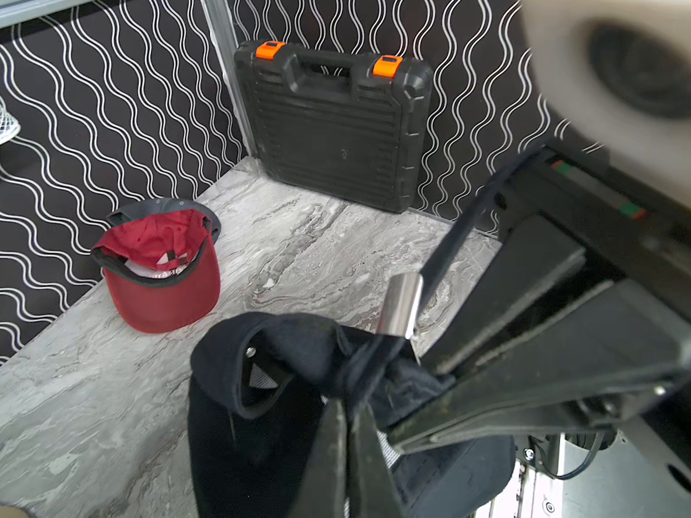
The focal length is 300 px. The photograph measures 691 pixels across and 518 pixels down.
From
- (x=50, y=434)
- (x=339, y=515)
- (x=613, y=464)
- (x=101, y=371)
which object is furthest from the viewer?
(x=101, y=371)

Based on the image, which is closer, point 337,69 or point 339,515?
point 339,515

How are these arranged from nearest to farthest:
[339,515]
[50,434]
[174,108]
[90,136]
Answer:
[339,515], [50,434], [90,136], [174,108]

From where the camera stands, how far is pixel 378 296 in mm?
551

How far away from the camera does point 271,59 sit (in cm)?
52.5

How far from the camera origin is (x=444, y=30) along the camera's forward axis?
0.452m

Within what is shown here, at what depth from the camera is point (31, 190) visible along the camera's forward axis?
486 mm

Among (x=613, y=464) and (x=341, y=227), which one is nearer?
(x=613, y=464)

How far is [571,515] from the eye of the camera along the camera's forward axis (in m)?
0.364

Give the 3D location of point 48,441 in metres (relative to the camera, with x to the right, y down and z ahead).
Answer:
(-0.412, 0.239, 0.435)

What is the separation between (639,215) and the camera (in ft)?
0.302

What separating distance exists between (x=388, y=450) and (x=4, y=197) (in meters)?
0.652

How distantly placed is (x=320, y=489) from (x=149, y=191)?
74.7cm

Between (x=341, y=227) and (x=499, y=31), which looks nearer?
(x=499, y=31)

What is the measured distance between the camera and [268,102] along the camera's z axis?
23.23 inches

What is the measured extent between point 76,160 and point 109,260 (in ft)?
0.587

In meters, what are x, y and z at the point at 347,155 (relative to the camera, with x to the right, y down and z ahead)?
(0.005, -0.196, 0.602)

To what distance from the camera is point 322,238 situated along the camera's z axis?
0.638 metres

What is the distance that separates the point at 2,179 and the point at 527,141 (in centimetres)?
82.8

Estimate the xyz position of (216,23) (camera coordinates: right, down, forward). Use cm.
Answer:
(-27.8, -47.9, 64.3)

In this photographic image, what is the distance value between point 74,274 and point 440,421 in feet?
2.384

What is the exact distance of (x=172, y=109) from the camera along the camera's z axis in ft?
2.098

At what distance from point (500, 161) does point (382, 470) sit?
0.599 metres
